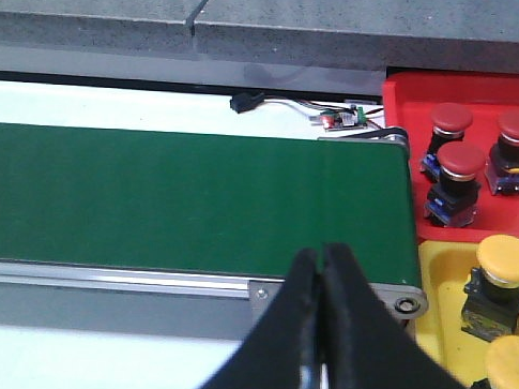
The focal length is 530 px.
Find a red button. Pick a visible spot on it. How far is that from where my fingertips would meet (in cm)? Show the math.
Where the fingertips would meet: pixel (330, 289), depth ≈ 11.7 cm
Red button: pixel (449, 116), depth ≈ 46.5 cm
Ahead = object depth - fingertip depth = 46.5 - 11.7 = 34.8 cm
Right of the fingertips ≈ 11.5 cm
Down from the fingertips ≈ -5.7 cm
Distance = √(ahead² + right² + down²) = √(34.8² + 11.5² + (-5.7)²) = 37.1 cm
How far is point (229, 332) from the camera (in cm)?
37.8
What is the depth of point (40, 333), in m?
0.39
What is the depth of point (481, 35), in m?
0.56
